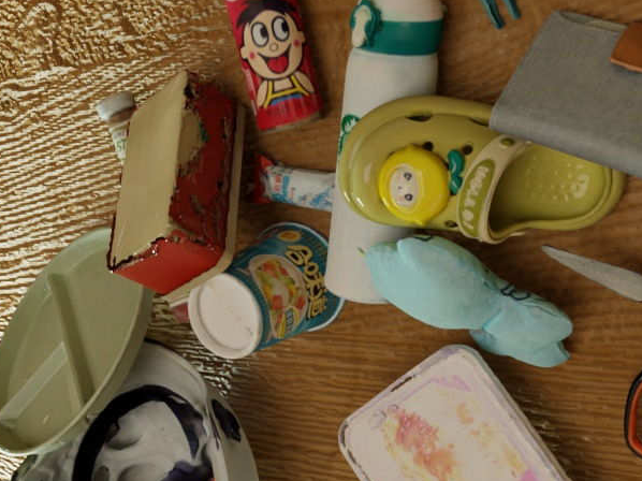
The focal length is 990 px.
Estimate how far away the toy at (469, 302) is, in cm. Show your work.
Opposite edges: (365, 253), (568, 354)
Actual size ≈ 15.8 cm
Apparent size = √((568 - 365)² + (354 - 253)²) = 227 px
Depth = focal length · actual size / apparent size = 990 · 15.8 / 227 = 68.9 cm
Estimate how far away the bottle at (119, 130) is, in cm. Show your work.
Opposite edges: (113, 93), (174, 317)
Actual size ≈ 20.3 cm
Apparent size = √((174 - 113)² + (317 - 93)²) = 232 px
Depth = focal length · actual size / apparent size = 990 · 20.3 / 232 = 86.6 cm
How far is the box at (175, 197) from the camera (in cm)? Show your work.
Opposite edges: (196, 74), (159, 296)
Actual size ≈ 17.6 cm
Apparent size = √((196 - 159)² + (296 - 74)²) = 225 px
Depth = focal length · actual size / apparent size = 990 · 17.6 / 225 = 77.4 cm
